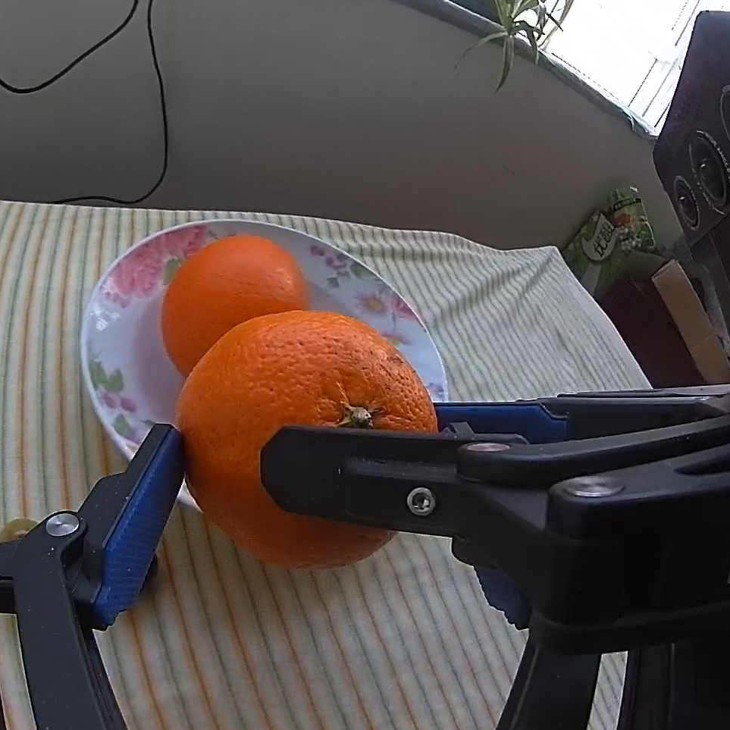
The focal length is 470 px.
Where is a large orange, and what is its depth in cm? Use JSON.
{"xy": [242, 276], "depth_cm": 18.4}
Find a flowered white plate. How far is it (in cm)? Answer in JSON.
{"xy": [133, 382], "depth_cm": 18.2}
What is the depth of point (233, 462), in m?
0.102
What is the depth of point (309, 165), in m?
0.555
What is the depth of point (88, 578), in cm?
6.2
